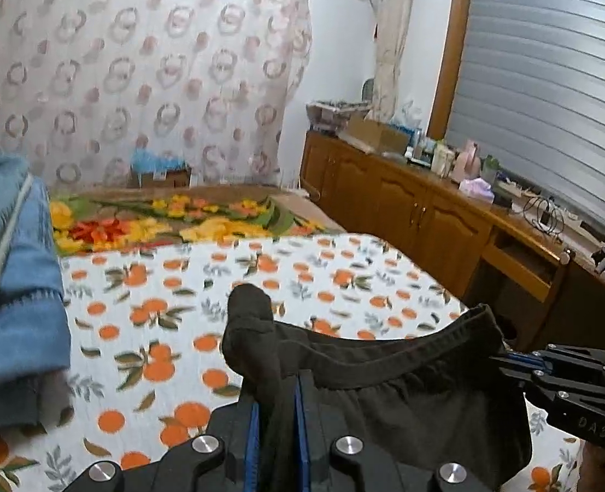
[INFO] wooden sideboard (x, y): (439, 215)
